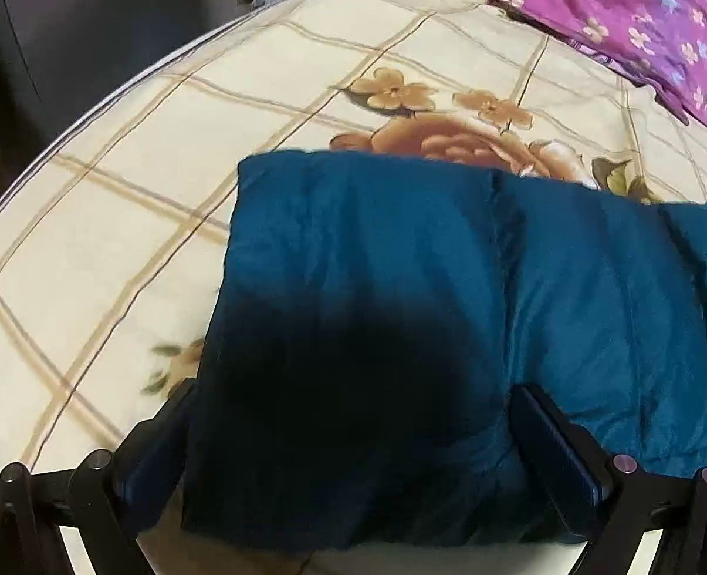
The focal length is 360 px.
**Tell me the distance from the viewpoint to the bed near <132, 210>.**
about 157 mm

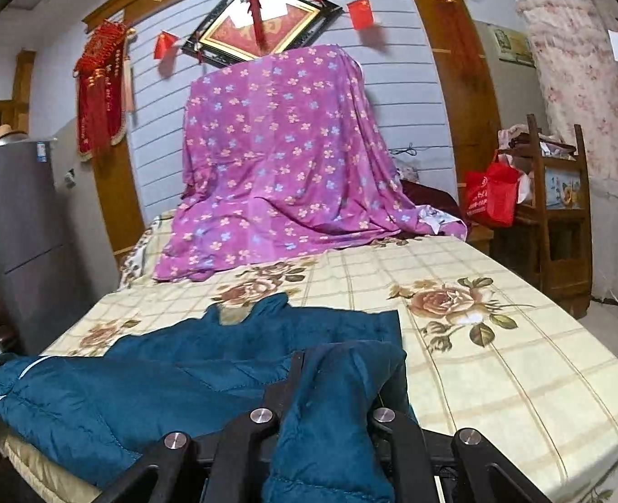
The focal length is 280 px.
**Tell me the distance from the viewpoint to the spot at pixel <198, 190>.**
about 1247 mm

